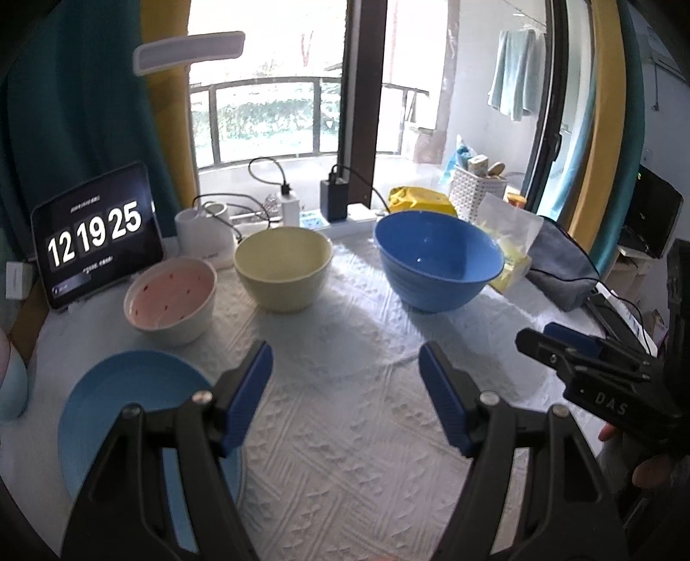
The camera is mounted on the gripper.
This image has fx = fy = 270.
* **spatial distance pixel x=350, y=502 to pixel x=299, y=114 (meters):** 2.06
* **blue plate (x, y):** x=129, y=381
